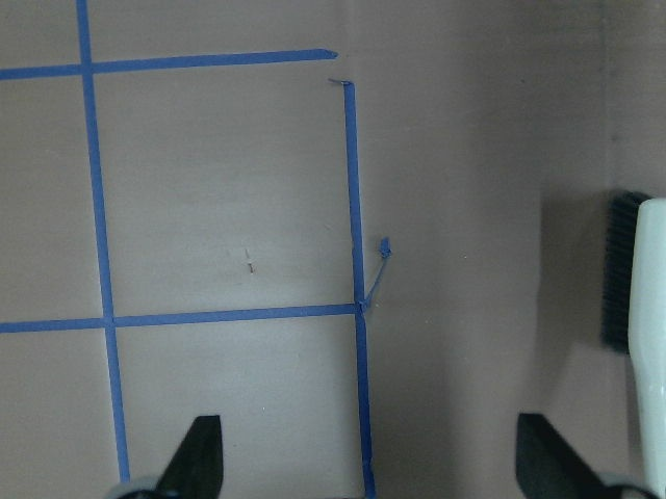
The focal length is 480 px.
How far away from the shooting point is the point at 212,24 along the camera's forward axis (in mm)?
442

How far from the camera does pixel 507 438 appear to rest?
47.3 centimetres

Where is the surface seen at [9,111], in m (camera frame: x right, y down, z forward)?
(-0.303, -0.131, 0.448)

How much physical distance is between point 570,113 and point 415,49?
15.6cm

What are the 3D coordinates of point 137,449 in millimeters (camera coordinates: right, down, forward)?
(-195, 195, 474)

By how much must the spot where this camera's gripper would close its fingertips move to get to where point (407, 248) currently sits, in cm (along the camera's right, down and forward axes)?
(5.6, -6.0, 29.8)

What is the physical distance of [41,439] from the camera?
0.473 metres

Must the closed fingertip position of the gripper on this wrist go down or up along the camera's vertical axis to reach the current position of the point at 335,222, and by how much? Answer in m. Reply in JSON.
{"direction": "up", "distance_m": 0.085}

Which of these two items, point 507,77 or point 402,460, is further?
point 402,460

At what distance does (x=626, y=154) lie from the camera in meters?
0.452

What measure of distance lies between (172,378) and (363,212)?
0.245 metres

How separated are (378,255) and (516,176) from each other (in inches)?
5.88

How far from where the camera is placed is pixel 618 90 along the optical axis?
0.448 m

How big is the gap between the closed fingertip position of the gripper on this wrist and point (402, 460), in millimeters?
352

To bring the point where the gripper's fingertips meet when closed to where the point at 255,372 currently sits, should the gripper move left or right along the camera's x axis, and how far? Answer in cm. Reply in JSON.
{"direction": "left", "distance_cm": 9.0}

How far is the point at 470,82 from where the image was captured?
0.447 metres

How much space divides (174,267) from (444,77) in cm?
31.0

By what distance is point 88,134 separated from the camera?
0.449m

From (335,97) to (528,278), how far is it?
25.0cm

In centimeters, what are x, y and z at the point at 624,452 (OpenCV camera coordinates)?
(28.6, 19.9, 47.5)

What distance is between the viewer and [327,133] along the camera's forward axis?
1.477 ft

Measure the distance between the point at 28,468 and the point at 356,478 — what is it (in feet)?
1.066

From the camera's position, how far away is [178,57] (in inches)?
17.47
